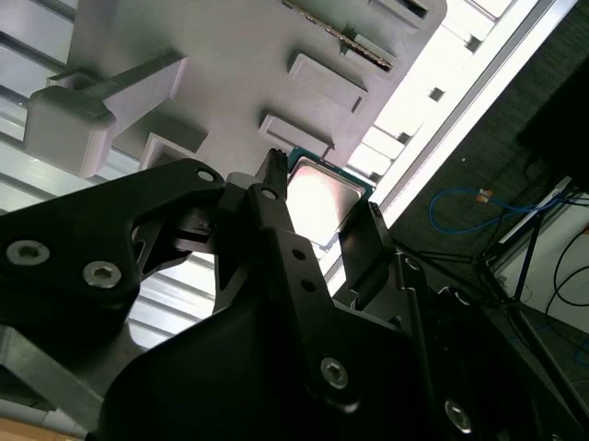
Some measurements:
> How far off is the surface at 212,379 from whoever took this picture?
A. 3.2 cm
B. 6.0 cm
B
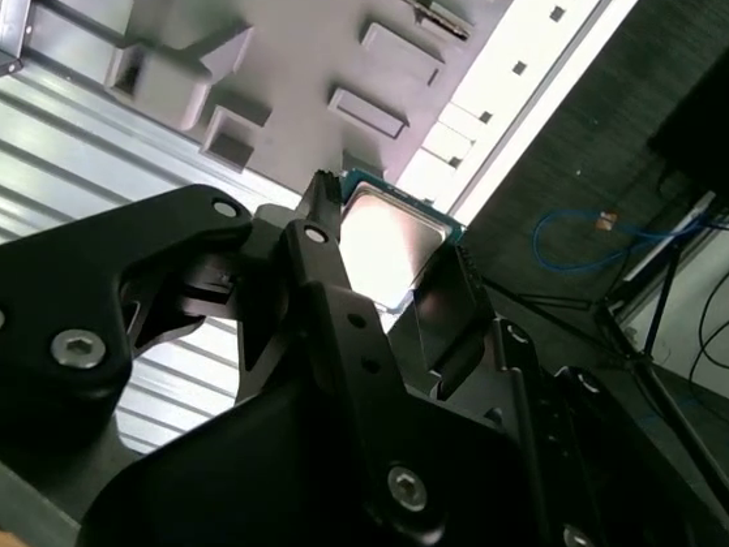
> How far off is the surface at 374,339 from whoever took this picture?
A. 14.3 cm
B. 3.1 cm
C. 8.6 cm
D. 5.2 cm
C
